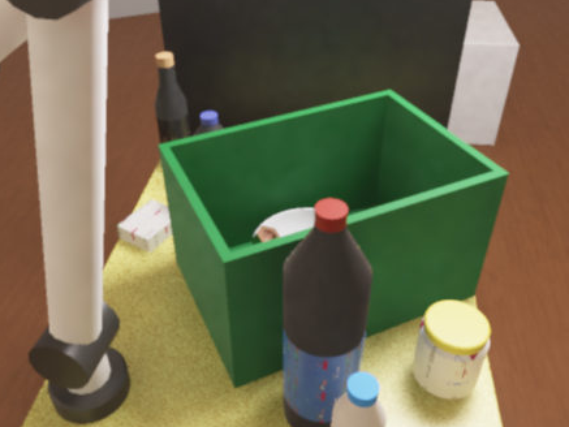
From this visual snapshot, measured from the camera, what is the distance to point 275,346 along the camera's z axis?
0.720 meters

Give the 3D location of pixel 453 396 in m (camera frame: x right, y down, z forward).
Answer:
(0.206, 0.223, 0.717)

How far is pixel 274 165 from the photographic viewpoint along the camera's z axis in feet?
2.879

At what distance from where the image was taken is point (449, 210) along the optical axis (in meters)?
0.715

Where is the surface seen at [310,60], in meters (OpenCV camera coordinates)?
(0.052, -0.308, 1.139)

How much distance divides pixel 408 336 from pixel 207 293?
285 millimetres

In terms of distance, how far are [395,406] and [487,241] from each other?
0.255 meters

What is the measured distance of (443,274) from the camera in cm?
79.1

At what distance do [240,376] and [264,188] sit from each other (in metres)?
0.300

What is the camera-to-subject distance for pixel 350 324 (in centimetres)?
56.2

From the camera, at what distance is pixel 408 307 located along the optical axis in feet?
2.630

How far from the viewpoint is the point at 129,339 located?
794 mm

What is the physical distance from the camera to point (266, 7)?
3.546 feet

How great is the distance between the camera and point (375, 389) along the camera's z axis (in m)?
0.548

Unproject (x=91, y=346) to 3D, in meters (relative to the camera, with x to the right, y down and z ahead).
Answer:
(-0.217, 0.150, 0.639)
